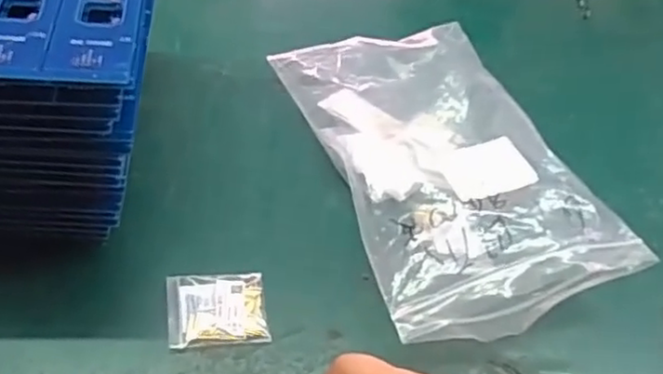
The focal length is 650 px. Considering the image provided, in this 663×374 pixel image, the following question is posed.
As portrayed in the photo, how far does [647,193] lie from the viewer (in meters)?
0.523

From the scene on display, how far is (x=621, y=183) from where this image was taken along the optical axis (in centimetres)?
52.2

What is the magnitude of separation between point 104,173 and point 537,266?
0.801 feet

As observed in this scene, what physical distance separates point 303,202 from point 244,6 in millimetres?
232

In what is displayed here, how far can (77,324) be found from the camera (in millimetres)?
379

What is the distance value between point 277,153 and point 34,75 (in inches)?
9.01

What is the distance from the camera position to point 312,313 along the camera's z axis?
1.343ft

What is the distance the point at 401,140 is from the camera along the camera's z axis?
49.7cm

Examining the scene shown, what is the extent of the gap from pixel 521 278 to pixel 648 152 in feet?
0.754

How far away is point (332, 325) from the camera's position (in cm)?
40.8

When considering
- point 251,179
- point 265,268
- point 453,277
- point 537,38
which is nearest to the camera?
point 453,277

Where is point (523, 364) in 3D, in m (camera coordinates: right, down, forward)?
(0.112, 0.104, 0.418)

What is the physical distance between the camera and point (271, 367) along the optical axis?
1.264 ft

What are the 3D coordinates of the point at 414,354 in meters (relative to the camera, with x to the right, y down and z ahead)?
(0.047, 0.098, 0.406)

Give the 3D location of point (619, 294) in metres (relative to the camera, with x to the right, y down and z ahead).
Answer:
(0.182, 0.067, 0.454)

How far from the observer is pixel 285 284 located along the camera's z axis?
1.367 ft

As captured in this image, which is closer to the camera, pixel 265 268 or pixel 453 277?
pixel 453 277

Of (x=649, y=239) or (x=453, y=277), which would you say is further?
(x=649, y=239)

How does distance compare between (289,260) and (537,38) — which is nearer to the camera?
(289,260)

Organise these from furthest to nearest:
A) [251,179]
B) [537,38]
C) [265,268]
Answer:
1. [537,38]
2. [251,179]
3. [265,268]

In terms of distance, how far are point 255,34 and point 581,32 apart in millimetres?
308

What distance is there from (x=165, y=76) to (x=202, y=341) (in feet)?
0.741

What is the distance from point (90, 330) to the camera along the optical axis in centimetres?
37.8
